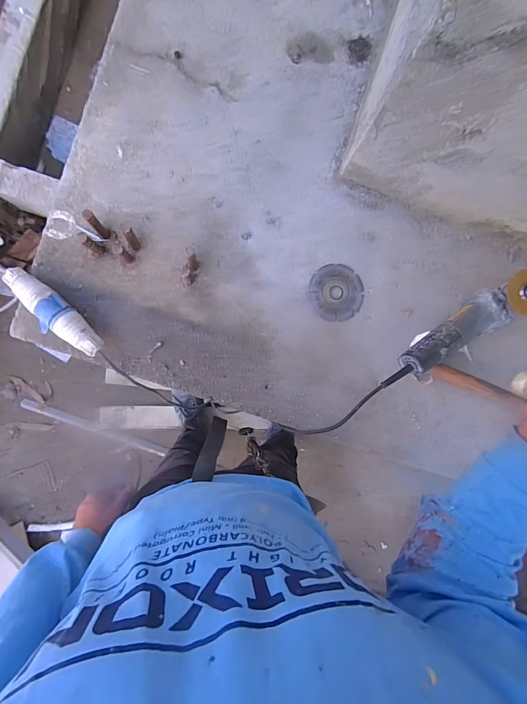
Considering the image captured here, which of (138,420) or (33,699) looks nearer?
(33,699)

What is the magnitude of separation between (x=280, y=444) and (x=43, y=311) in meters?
0.719

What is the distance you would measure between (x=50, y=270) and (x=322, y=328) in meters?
0.499

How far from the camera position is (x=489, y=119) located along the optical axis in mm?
404

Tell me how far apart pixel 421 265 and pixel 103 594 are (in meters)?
0.671

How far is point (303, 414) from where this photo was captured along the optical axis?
0.637 metres

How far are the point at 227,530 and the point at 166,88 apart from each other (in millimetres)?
704

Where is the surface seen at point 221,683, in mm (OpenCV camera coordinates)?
(-22, 170, 175)

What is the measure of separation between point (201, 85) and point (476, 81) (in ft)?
1.495

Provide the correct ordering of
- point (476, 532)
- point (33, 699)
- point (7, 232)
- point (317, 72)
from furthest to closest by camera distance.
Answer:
point (7, 232)
point (317, 72)
point (476, 532)
point (33, 699)

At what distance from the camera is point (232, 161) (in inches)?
24.24

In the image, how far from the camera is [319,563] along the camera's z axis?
282mm

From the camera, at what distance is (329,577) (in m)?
0.255

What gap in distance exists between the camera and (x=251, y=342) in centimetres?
62.8

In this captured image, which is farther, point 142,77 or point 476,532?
point 142,77

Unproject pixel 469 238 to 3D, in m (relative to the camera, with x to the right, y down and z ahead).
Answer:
(0.384, -0.211, 0.635)

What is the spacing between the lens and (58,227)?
0.598m

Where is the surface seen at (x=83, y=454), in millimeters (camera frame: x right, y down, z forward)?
(-708, 400, 1334)

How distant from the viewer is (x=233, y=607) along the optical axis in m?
0.220

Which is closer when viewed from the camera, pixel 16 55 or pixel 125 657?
pixel 125 657

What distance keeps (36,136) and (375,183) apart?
1.271 meters

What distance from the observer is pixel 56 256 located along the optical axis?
600 mm

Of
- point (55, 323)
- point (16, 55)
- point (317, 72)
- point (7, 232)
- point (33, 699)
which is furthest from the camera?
point (7, 232)
